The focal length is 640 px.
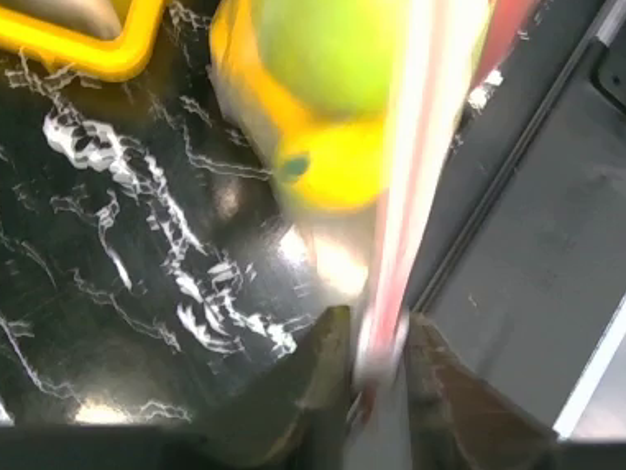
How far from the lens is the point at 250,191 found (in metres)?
0.388

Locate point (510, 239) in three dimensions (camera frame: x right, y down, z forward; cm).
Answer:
(13.1, 0.3, 41.5)

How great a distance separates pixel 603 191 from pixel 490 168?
87 mm

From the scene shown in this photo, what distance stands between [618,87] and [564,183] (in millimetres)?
79

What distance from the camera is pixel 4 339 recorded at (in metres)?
0.362

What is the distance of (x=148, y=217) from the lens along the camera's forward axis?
378 millimetres

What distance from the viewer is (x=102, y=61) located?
317mm

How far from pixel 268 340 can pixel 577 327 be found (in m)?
0.209

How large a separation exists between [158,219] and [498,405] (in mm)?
315

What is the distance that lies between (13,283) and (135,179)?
3.33 inches

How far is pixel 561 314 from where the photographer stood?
16.48 inches

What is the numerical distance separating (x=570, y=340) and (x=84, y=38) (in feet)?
1.126

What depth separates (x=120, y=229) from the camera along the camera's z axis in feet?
1.229

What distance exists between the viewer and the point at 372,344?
0.127 meters

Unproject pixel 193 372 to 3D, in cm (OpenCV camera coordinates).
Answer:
(-6.8, 7.9, 37.8)

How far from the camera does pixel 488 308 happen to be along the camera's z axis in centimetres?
41.0

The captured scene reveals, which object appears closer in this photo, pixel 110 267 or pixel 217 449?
pixel 217 449

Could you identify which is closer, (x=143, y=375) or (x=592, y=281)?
(x=143, y=375)

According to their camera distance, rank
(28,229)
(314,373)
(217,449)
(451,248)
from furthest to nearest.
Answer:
(451,248) > (28,229) > (314,373) > (217,449)

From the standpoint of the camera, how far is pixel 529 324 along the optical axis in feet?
1.359

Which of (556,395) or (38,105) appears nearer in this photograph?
(38,105)

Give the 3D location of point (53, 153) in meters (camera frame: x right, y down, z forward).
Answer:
(-0.142, -0.045, 0.370)

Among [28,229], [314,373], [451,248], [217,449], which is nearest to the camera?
[217,449]
